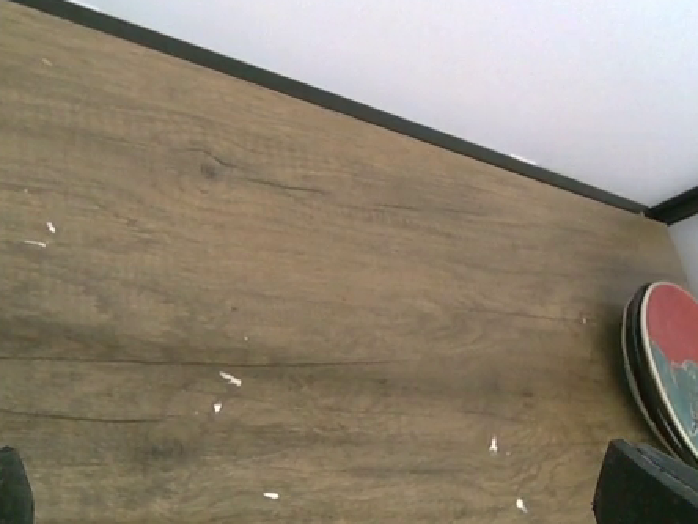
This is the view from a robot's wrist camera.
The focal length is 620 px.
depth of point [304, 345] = 41.0 cm
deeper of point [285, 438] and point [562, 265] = point [562, 265]
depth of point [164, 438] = 32.5 cm
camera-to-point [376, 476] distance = 40.5 cm
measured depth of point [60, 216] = 33.7 cm
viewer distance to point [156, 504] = 30.9 cm
